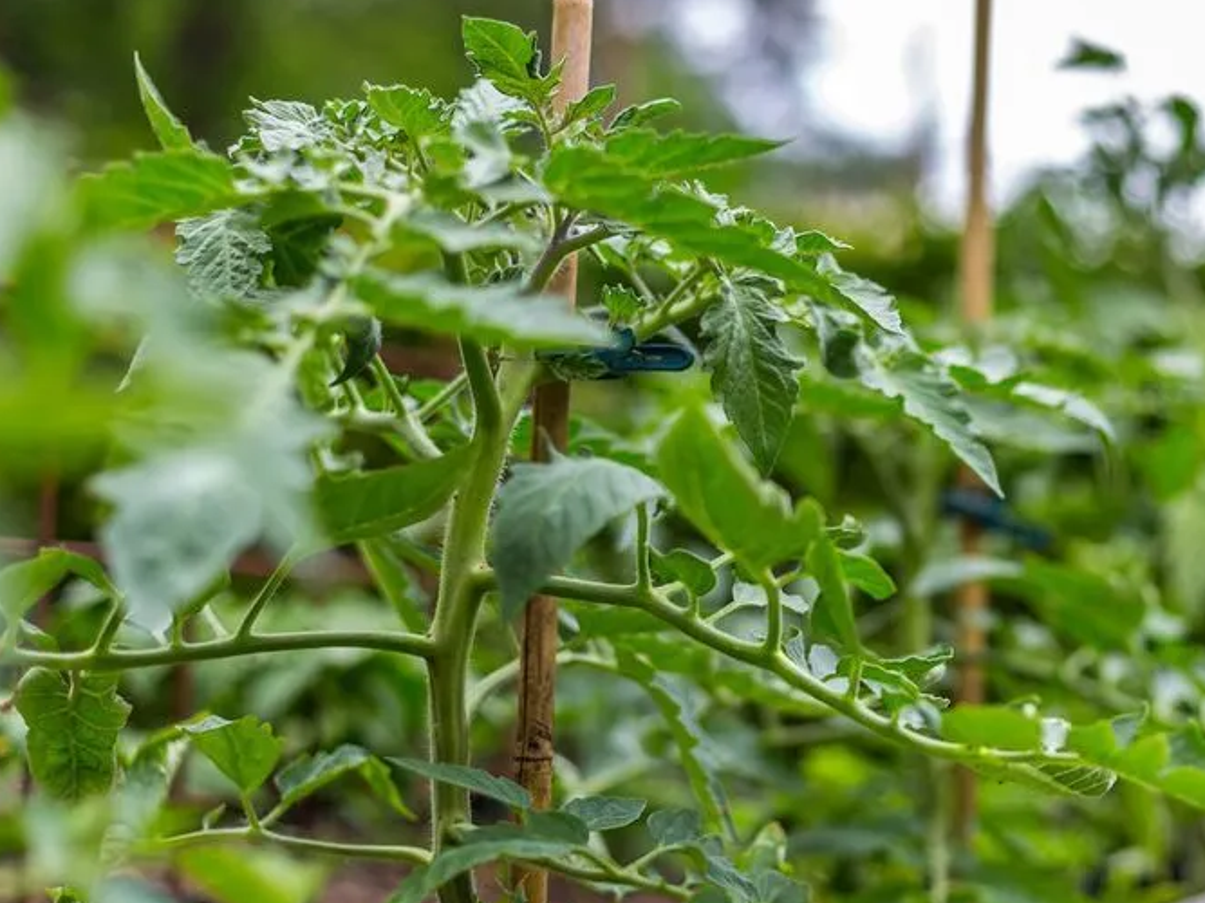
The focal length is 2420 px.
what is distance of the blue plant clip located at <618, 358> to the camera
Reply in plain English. Looks like 878 millimetres.
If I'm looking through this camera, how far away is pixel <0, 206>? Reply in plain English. Pixel <0, 206> sits about 593 millimetres away.
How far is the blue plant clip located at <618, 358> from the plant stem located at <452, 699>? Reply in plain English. approx 137 millimetres
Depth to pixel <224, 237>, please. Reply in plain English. About 800 millimetres from the camera.
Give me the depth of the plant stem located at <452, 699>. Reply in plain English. It's about 872 millimetres away.
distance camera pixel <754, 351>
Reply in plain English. The camera is 848 millimetres from pixel <754, 351>.
